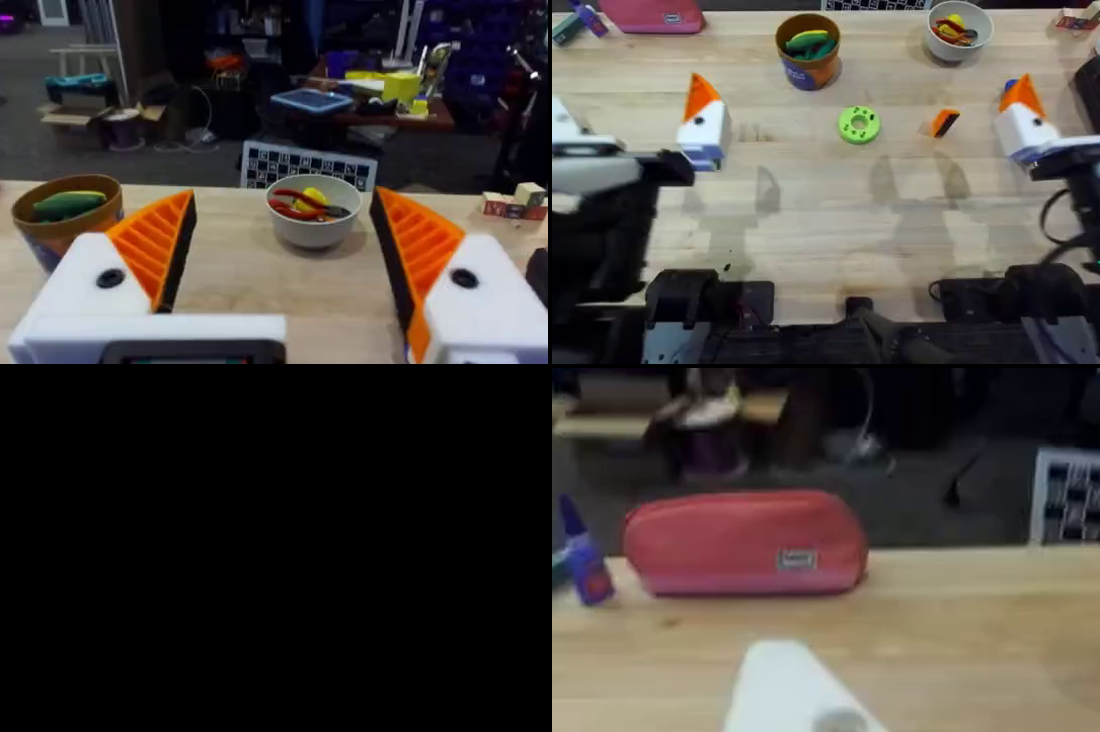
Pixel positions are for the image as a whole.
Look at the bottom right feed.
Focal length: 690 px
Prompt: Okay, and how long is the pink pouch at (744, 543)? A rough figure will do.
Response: 24cm

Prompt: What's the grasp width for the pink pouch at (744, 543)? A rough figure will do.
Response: 10cm

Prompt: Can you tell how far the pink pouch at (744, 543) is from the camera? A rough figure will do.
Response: 67cm

